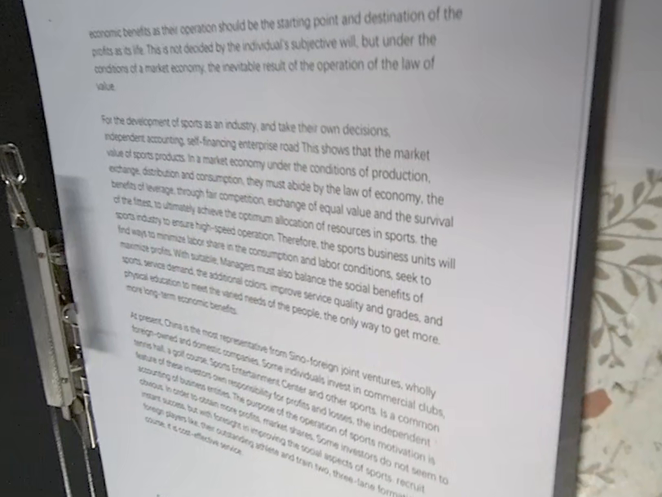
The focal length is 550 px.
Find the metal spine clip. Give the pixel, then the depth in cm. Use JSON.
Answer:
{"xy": [47, 310], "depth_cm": 25.7}

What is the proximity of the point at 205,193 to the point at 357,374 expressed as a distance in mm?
82

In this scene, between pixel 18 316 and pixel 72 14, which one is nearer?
pixel 72 14

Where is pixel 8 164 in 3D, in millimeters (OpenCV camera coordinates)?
(-131, -32, 276)

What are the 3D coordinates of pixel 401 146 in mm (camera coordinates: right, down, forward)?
(22, -27, 160)

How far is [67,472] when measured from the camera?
1.016 feet

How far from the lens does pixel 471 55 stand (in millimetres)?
142

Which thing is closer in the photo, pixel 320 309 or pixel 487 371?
pixel 487 371

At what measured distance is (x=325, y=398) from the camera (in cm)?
19.4

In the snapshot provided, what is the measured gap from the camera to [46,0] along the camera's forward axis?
9.75 inches

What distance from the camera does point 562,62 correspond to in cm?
12.8

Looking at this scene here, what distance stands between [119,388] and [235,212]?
10.7 cm

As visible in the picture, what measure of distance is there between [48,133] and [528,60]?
0.680 feet

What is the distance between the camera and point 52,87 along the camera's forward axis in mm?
256

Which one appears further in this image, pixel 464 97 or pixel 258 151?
pixel 258 151

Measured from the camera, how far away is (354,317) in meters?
0.181

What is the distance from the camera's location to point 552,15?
0.128m

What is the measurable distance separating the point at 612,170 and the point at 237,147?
0.406ft
